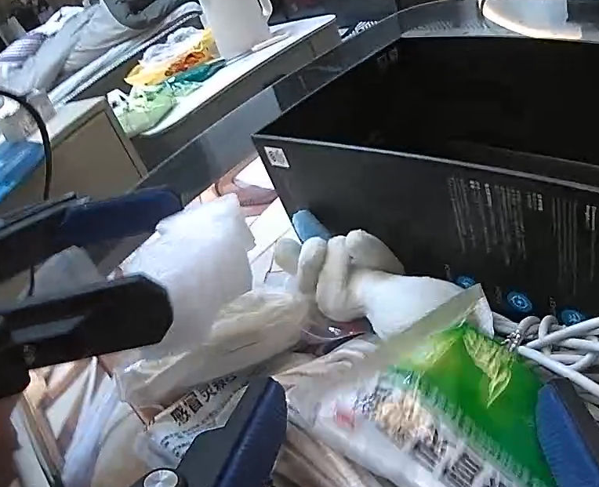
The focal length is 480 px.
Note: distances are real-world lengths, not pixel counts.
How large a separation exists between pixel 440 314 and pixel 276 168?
0.358 ft

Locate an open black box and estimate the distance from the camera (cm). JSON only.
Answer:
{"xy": [466, 212], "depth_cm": 14.4}

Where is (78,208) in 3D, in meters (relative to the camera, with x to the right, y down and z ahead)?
(-0.099, -0.016, 0.198)

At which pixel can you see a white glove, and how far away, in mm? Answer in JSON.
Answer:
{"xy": [357, 267], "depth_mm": 184}

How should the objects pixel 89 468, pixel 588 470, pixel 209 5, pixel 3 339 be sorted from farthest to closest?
pixel 209 5
pixel 89 468
pixel 3 339
pixel 588 470

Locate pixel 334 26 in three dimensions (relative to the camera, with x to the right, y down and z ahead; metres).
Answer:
(0.067, -0.560, 1.158)

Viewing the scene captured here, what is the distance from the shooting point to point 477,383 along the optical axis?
11.1 centimetres

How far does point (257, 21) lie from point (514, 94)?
107.4 cm

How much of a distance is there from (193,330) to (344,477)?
57mm

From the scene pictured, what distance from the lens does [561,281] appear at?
0.433ft

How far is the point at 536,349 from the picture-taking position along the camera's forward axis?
127mm

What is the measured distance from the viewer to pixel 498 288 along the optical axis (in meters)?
0.158

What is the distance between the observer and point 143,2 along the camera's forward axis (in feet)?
6.132

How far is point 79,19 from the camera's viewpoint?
1.930 metres

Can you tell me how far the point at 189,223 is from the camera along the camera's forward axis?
172mm

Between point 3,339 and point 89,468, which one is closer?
point 3,339

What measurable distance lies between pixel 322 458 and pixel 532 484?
0.053 metres

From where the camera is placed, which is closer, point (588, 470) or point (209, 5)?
point (588, 470)

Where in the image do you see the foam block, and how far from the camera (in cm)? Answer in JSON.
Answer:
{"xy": [200, 259], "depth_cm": 14.5}

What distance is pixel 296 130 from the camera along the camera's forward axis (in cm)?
22.8
